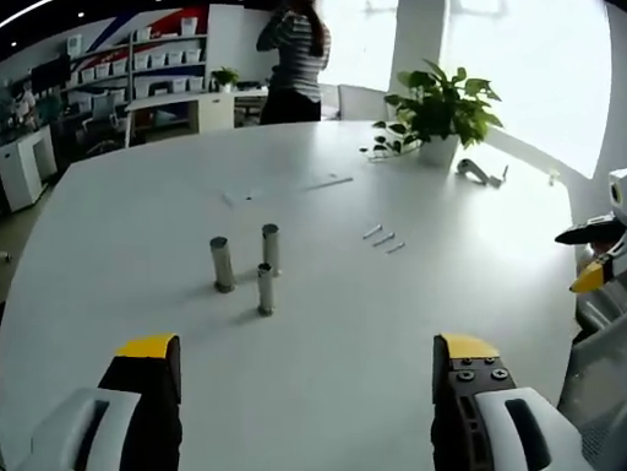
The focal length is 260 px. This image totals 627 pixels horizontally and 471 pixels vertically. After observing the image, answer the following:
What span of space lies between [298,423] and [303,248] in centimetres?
23.7

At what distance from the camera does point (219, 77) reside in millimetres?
2602

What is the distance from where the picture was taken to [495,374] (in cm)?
6.7

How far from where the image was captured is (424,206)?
51.7 centimetres

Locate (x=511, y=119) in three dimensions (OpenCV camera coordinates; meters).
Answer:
(1.789, -0.999, 1.628)

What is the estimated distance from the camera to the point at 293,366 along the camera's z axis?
0.219 metres

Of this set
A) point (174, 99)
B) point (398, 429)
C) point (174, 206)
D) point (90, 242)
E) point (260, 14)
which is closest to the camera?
point (398, 429)

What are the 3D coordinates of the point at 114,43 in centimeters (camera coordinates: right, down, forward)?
(-371.1, -358.1, 269.6)

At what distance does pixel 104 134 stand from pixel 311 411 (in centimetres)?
504.5

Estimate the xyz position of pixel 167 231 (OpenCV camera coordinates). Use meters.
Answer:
(-0.230, -0.005, 0.361)

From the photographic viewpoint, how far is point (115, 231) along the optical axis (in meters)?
0.341

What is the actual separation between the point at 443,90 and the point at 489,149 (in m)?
1.075

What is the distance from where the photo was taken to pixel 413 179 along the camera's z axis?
25.52 inches

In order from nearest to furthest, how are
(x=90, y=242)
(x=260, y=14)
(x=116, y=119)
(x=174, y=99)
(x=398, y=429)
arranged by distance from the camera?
(x=398, y=429), (x=90, y=242), (x=174, y=99), (x=116, y=119), (x=260, y=14)

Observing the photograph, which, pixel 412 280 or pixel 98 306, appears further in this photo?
pixel 412 280

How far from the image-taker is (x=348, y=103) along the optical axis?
1.524m

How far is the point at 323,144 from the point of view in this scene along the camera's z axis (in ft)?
2.712

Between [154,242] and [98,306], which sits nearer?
[98,306]

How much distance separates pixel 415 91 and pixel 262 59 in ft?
16.618

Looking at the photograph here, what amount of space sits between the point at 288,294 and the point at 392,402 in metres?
0.166

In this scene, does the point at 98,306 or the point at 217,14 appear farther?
the point at 217,14

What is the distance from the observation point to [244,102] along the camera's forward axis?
3921 mm

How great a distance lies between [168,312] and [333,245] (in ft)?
0.792
